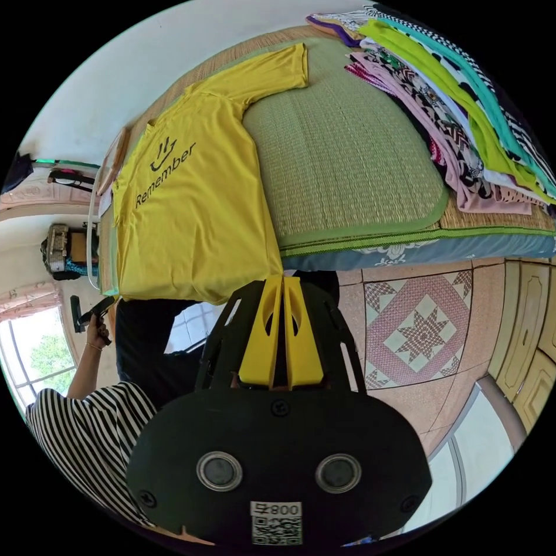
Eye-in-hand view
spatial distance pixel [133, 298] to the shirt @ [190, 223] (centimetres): 47.3
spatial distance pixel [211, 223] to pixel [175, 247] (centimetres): 12.9
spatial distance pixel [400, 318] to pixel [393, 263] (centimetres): 66.1
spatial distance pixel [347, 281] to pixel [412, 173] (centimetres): 65.4
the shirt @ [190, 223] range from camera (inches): 12.9
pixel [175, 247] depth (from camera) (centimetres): 35.3
